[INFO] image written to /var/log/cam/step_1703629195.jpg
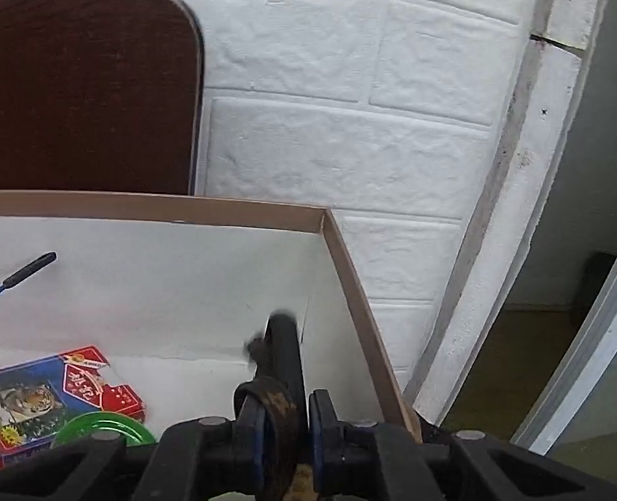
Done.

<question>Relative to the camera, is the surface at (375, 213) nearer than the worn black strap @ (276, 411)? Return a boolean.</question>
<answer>false</answer>
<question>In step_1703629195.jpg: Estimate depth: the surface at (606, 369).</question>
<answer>16.8 inches</answer>
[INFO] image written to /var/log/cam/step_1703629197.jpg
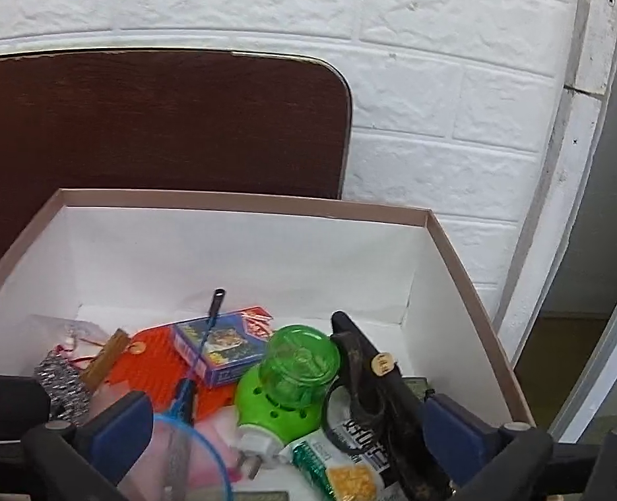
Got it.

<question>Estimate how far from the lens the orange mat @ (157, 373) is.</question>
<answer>12.7 inches</answer>
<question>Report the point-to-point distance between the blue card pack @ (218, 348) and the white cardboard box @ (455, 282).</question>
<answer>6.7 inches</answer>
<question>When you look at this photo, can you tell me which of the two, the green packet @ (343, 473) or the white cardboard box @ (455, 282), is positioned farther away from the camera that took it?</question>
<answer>the white cardboard box</answer>
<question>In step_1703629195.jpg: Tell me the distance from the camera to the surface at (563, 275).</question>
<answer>62.3 inches</answer>
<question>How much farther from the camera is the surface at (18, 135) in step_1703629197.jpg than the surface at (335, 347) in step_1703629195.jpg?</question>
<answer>4.7 inches</answer>
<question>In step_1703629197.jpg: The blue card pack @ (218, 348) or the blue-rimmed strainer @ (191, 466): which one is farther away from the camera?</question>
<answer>the blue card pack</answer>
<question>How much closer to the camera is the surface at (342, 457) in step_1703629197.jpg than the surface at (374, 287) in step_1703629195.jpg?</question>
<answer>3.5 inches</answer>
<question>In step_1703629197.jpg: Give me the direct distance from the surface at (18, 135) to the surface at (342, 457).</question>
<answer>13.5 inches</answer>
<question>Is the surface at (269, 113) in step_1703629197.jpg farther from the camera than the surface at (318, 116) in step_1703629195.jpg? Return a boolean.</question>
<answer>true</answer>
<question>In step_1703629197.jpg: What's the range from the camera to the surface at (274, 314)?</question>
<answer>16.5 inches</answer>
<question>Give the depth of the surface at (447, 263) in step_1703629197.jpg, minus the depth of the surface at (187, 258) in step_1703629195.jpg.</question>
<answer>3.1 inches</answer>
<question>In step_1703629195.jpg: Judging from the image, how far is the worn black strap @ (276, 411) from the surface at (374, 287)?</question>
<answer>10.3 inches</answer>
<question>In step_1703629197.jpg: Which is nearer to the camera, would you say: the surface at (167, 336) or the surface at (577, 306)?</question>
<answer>the surface at (167, 336)</answer>
